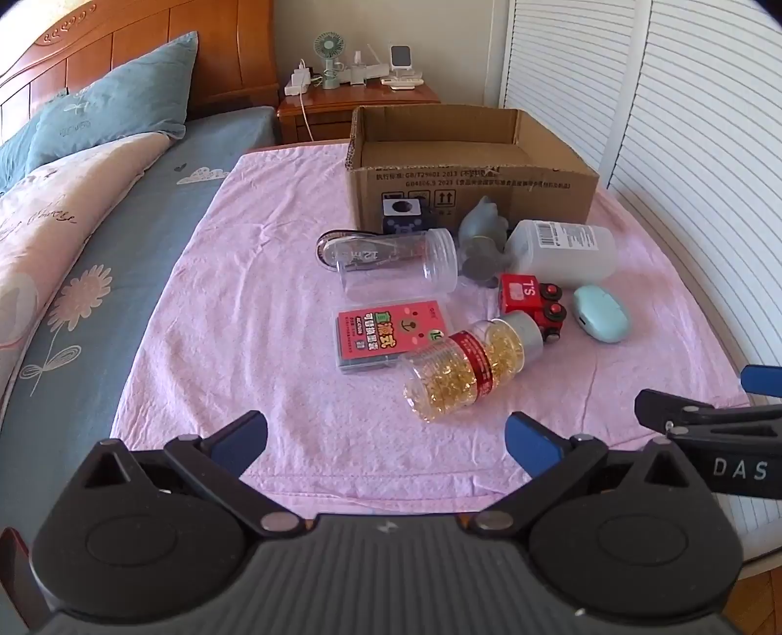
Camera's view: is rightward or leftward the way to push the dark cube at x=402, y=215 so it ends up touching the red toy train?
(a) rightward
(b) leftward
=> (a) rightward
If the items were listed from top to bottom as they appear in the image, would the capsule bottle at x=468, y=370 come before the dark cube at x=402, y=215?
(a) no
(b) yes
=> (a) no
